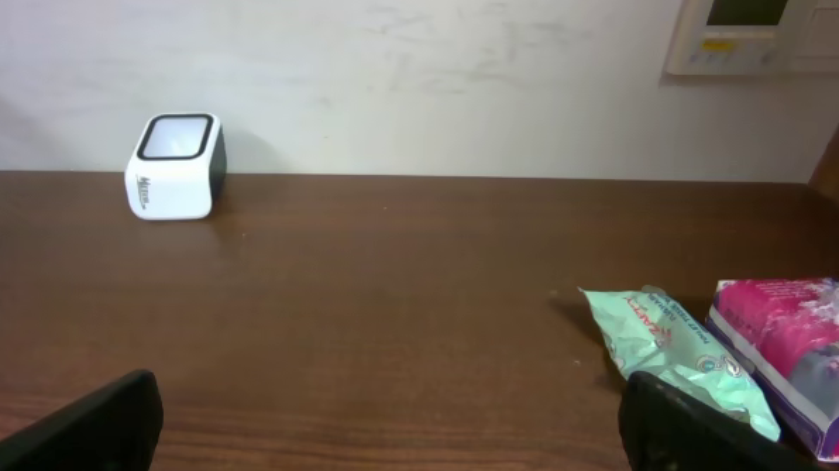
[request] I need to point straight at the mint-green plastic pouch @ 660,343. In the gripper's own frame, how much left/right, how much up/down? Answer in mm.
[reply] right 179 / down 121
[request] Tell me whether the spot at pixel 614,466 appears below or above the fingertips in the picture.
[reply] below
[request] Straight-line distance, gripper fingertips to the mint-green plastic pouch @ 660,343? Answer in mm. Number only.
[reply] 275
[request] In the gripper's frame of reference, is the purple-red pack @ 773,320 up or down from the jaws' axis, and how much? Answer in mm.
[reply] down 106
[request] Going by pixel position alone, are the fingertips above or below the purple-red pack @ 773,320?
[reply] below
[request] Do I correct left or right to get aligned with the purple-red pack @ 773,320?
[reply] right
